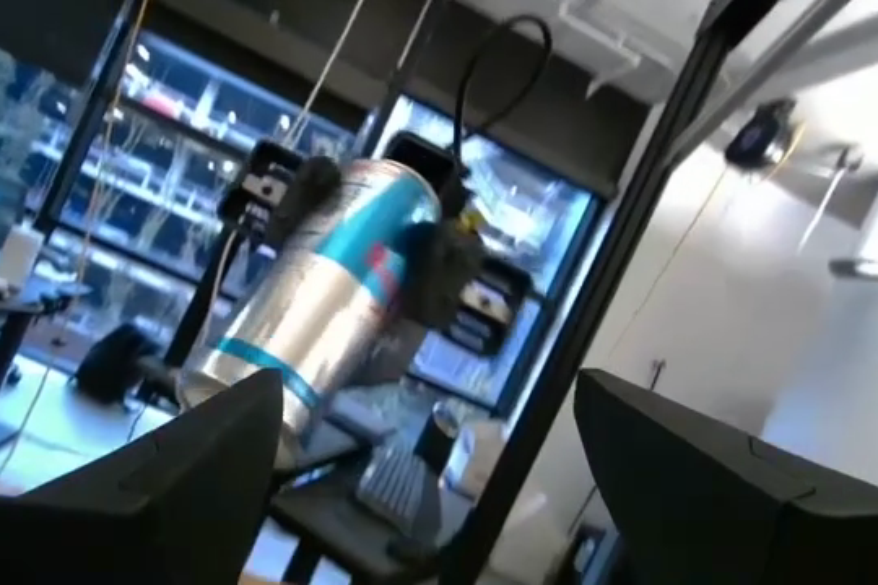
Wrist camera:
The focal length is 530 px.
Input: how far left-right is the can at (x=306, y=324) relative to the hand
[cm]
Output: left 3.6
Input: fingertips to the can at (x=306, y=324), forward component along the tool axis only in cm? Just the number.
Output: 7.5
